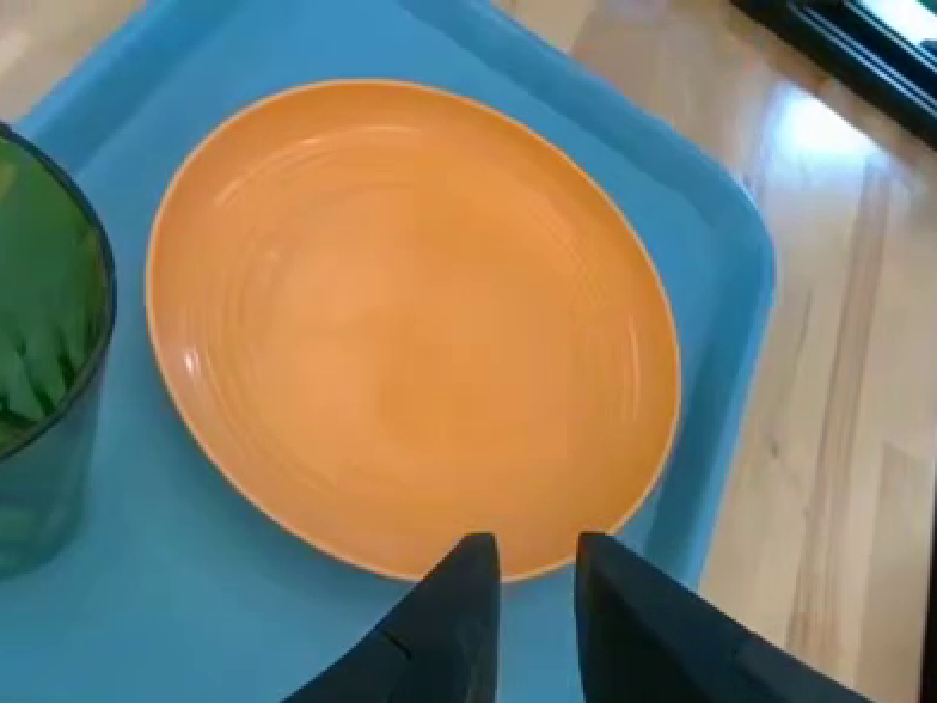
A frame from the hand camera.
(1) In image coordinates, is the tray at x=182, y=613 located right or left of the plate at x=412, y=326?
Solution: left
(2) quick one: in the image, would the plate at x=412, y=326 go down or up to get to the tray at x=182, y=613?
Solution: down
